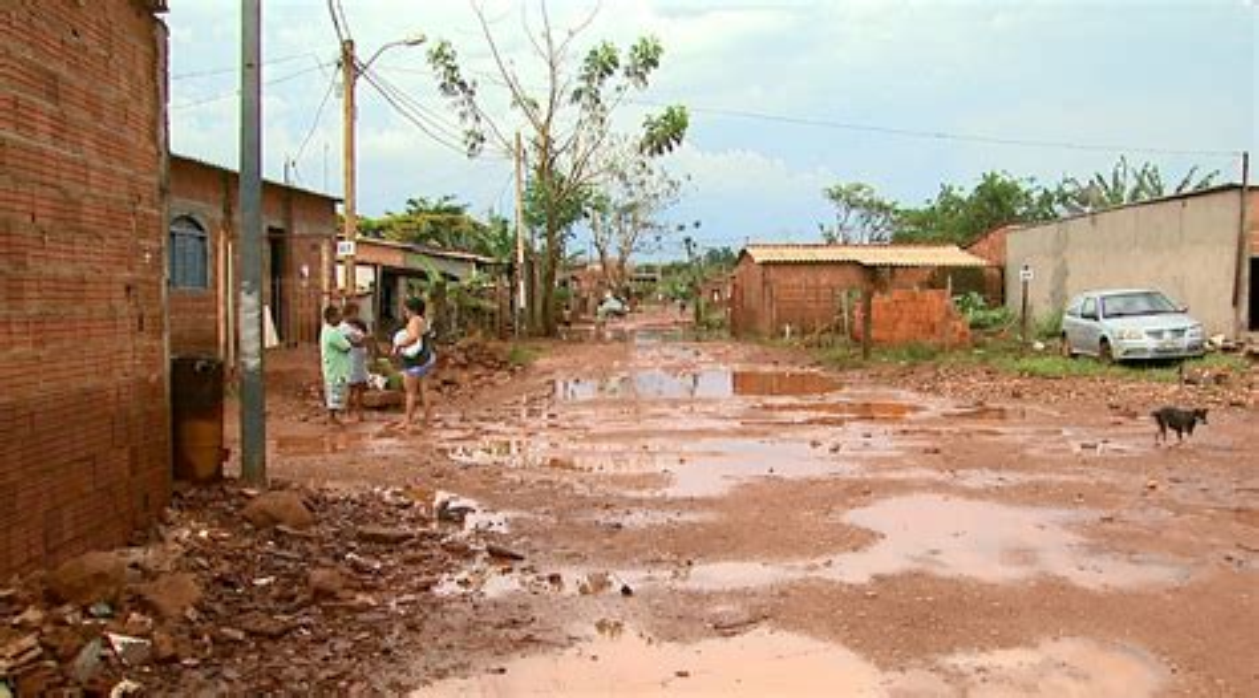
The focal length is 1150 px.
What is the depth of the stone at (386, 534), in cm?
784.8
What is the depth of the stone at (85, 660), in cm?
482.0
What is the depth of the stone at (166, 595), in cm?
572.5
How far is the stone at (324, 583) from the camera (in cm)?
628.5
